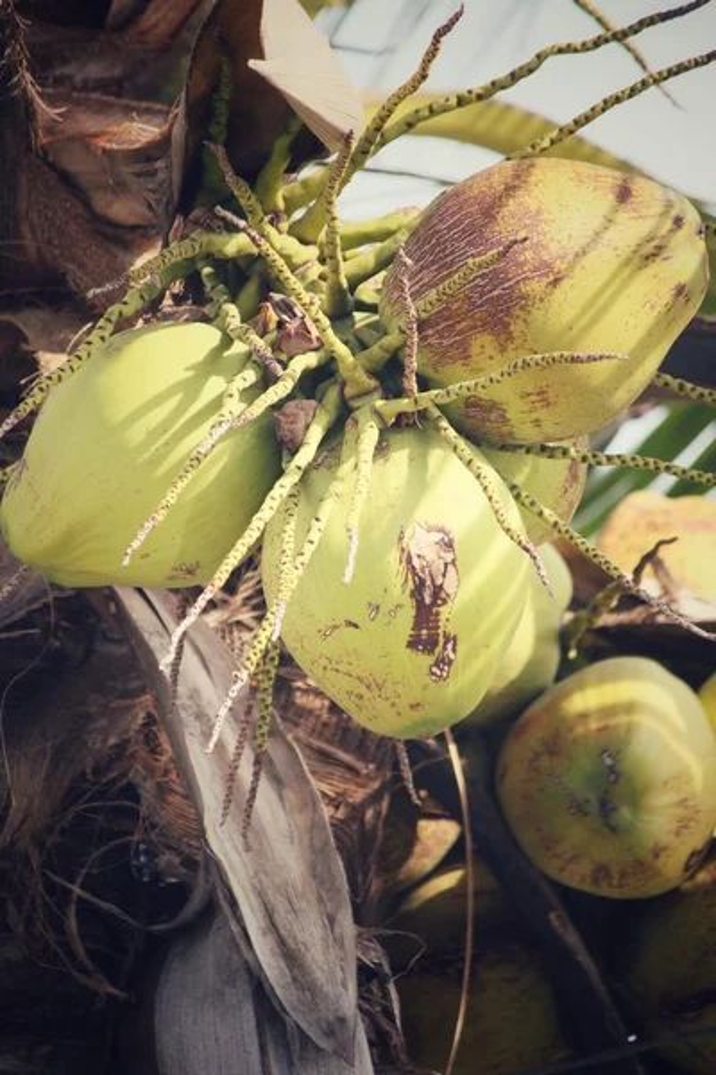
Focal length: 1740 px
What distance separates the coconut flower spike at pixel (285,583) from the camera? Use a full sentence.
The depth of the coconut flower spike at pixel (285,583) is 1.09 metres.

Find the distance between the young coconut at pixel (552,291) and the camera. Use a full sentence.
From the look of it, the young coconut at pixel (552,291) is 1.18 metres from the camera.

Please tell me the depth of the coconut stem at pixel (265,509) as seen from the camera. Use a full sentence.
The camera sees the coconut stem at pixel (265,509) at a depth of 1.12 metres.

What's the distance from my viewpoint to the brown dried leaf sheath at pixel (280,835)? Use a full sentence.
The photo places the brown dried leaf sheath at pixel (280,835) at a depth of 1.46 metres.

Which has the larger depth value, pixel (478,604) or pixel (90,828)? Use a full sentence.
From the camera's viewpoint, the farther of pixel (478,604) and pixel (90,828) is pixel (90,828).

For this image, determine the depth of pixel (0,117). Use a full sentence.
Seen from the camera, pixel (0,117) lies at a depth of 1.49 metres.

